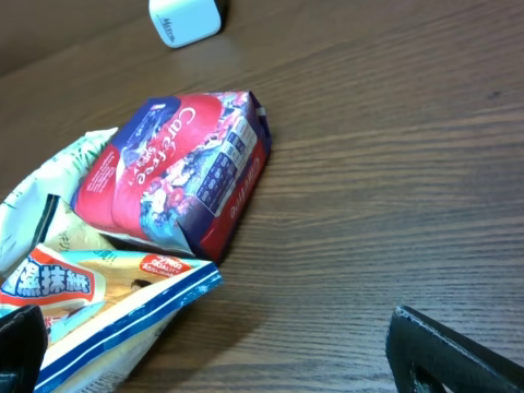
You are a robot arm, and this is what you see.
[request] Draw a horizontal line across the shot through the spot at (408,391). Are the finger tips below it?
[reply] No.
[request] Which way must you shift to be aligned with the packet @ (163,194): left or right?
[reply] Pretty sure it's left.
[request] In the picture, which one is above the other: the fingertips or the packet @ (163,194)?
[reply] The packet @ (163,194) appears above the fingertips in the picture.
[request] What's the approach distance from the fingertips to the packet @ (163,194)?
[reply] 139 millimetres forward.
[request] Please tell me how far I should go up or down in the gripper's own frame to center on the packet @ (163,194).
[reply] Shift 25 millimetres down.
